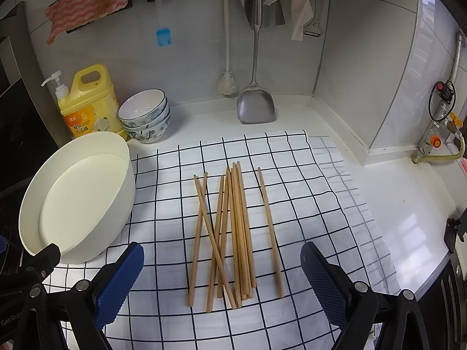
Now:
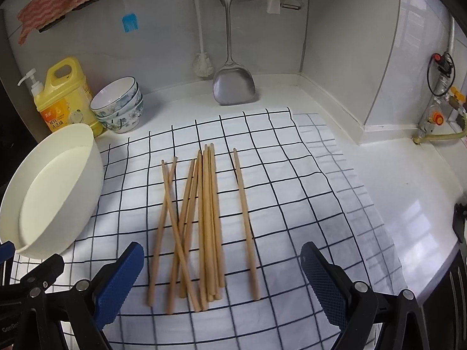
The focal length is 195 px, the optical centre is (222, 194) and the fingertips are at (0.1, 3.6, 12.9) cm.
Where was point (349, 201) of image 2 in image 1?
[353, 217]
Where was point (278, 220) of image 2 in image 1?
[297, 232]
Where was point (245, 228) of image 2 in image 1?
[271, 238]
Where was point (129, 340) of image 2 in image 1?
[168, 338]
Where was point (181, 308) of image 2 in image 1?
[218, 307]
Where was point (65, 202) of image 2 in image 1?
[108, 209]
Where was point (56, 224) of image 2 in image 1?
[97, 231]
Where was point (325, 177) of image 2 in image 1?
[335, 196]
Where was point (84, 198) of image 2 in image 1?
[122, 207]
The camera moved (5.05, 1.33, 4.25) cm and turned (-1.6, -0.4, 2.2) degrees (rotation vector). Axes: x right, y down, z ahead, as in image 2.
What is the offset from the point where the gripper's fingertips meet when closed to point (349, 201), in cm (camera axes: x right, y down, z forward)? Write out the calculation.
Same point in image 1: (353, 217)
Lens distortion: too large to triangulate
Depth by eye ≈ 26.1 cm
Right of the camera ≈ 20.0 cm
Down from the camera ≈ 1.1 cm
From the fingertips = (right, down, depth) - fingertips = (20.0, 1.1, 26.1) - (0.1, 3.6, 12.9) = (19.9, -2.5, 13.2) cm
If I closed now, would that point be between the fingertips? no
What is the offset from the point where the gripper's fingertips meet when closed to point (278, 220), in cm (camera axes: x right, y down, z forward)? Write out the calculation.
Same point in image 1: (297, 232)
Lens distortion: too large to triangulate
Depth by eye ≈ 25.6 cm
Right of the camera ≈ 7.6 cm
Down from the camera ≈ 3.4 cm
From the fingertips = (right, down, depth) - fingertips = (7.6, 3.4, 25.6) - (0.1, 3.6, 12.9) = (7.5, -0.2, 12.7) cm
If I closed now, would that point be between the fingertips? no
